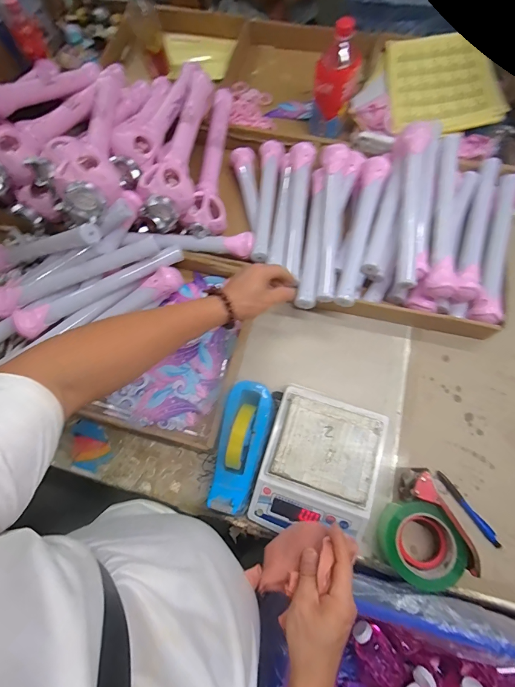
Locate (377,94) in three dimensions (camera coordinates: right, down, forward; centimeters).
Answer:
(28.0, -58.3, 78.8)

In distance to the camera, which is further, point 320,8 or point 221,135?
point 320,8

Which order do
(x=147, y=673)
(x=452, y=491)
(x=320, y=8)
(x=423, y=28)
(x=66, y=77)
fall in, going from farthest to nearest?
1. (x=320, y=8)
2. (x=423, y=28)
3. (x=66, y=77)
4. (x=452, y=491)
5. (x=147, y=673)

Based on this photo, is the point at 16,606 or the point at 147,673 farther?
the point at 147,673

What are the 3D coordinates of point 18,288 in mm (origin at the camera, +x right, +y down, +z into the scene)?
(-419, -96, 590)

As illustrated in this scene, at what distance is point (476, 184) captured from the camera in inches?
27.01

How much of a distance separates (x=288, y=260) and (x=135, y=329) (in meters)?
0.353

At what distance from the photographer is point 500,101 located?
0.736 metres

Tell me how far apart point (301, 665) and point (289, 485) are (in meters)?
0.214

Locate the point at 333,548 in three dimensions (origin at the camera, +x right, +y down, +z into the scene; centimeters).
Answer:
(8.4, 22.5, 37.3)

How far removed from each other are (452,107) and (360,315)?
54.1 centimetres

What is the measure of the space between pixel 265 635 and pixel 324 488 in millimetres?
198

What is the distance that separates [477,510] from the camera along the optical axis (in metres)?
0.547

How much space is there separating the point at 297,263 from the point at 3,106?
25.18 inches

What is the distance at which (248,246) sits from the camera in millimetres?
675

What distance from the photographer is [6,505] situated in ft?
0.688

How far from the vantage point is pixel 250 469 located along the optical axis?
0.511 meters

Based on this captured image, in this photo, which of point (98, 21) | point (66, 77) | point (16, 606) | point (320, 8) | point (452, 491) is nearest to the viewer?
point (16, 606)

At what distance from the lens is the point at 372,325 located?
0.664 metres

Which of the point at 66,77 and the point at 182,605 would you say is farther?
the point at 66,77

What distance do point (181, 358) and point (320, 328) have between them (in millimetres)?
277

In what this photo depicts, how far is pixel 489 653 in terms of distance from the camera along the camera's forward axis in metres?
0.409

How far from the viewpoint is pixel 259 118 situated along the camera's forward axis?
860 millimetres
